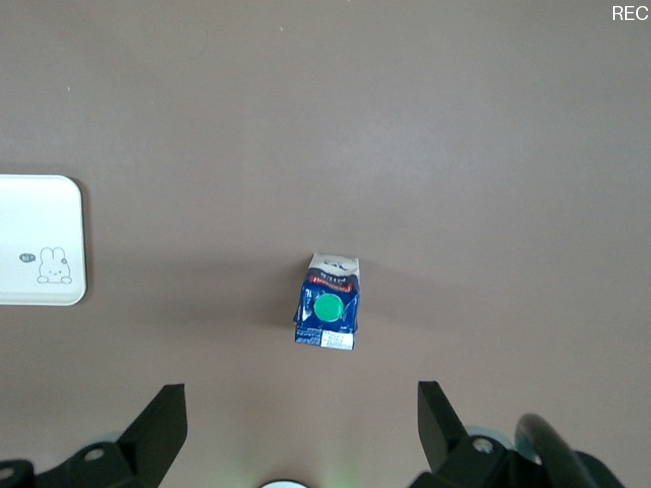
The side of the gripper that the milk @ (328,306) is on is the right.
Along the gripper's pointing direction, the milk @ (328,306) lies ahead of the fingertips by 0.298m.
